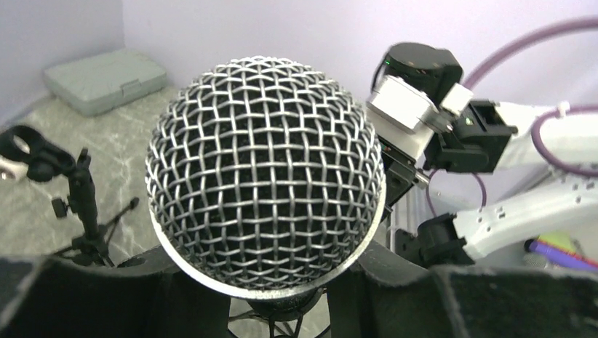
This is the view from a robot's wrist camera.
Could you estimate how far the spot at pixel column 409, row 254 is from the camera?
Maybe 604 mm.
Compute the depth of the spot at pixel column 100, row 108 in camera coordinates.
It's roughly 594 mm from the lens.
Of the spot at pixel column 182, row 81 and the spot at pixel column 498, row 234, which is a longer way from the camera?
The spot at pixel column 182, row 81 sits farther back.
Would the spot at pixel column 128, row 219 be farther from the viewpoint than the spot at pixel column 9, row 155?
Yes.
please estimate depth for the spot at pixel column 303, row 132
68 mm.
